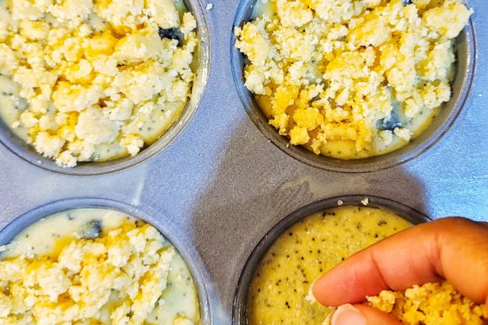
Range to the muffin batter @ x=350, y=53?
(1) 26.7cm
(2) 12.6cm
(3) 18.3cm
(4) 8.6cm
(1) 26.7cm

